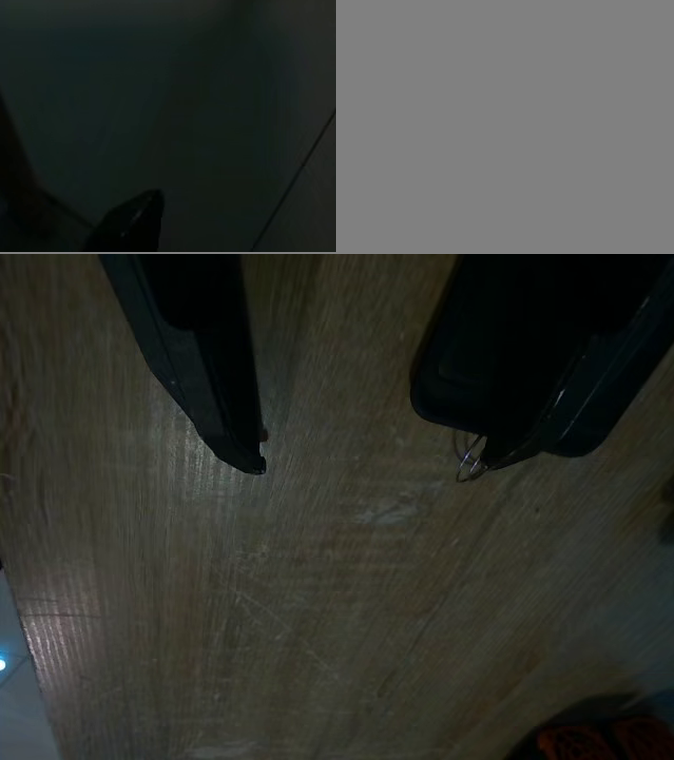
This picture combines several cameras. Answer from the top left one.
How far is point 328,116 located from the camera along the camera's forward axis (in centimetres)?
73.2

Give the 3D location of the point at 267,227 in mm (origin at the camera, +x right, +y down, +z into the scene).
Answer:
(138, 140, 692)

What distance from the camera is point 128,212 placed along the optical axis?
0.098 meters

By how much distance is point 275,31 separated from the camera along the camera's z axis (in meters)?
0.794

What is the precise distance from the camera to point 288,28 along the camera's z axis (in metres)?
0.791

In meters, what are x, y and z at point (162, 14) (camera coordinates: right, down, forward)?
(-0.006, -0.178, 0.838)

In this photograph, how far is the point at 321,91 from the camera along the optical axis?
2.454ft

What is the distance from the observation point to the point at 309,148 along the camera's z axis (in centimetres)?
72.0

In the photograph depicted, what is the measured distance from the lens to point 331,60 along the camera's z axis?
761mm

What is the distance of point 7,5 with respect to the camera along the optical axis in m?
0.892

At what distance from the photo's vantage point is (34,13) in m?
0.879

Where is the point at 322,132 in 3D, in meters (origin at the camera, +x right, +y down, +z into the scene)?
(0.226, 0.009, 0.725)
